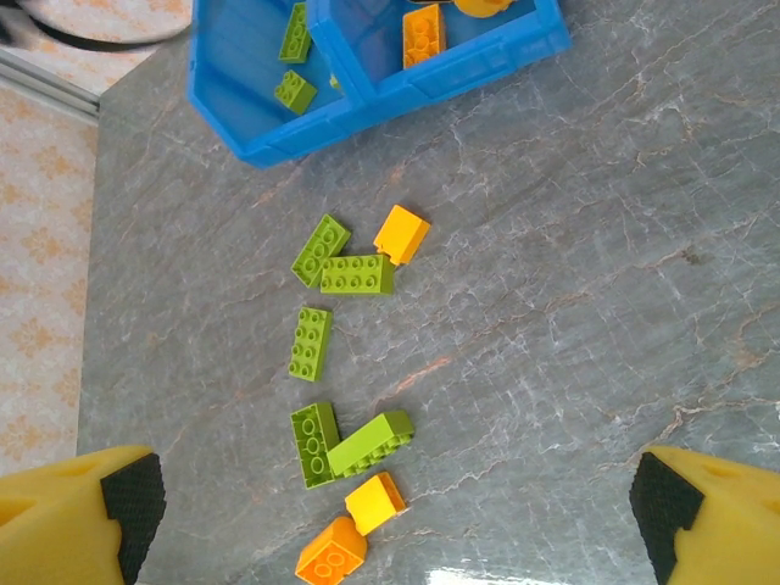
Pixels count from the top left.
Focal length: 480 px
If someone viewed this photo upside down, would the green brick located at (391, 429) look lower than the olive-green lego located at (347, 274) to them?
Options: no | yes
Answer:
no
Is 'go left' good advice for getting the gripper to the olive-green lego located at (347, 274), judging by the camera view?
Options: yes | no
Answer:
yes
